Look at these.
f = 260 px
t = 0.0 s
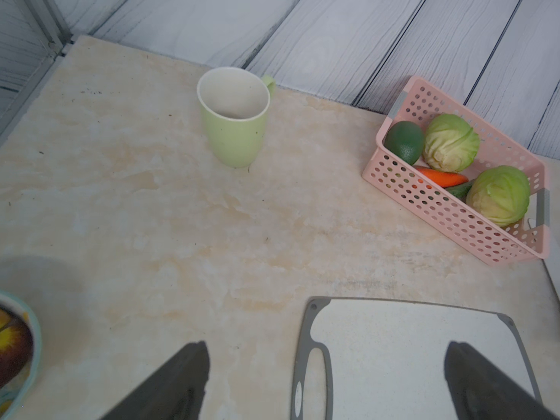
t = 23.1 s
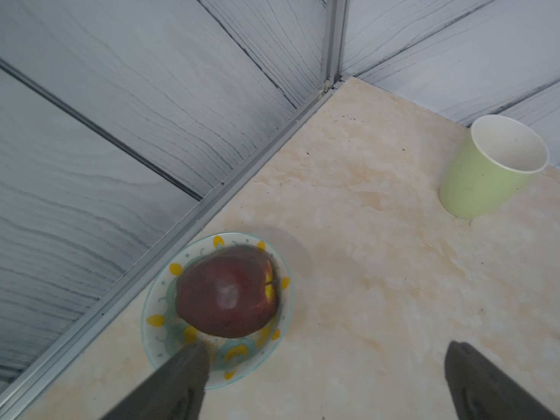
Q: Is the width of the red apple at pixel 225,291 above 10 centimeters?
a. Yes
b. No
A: b. No
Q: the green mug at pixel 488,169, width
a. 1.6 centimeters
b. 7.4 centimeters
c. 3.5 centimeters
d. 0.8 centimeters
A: b. 7.4 centimeters
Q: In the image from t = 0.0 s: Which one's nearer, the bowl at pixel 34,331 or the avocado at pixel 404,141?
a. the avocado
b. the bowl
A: b. the bowl
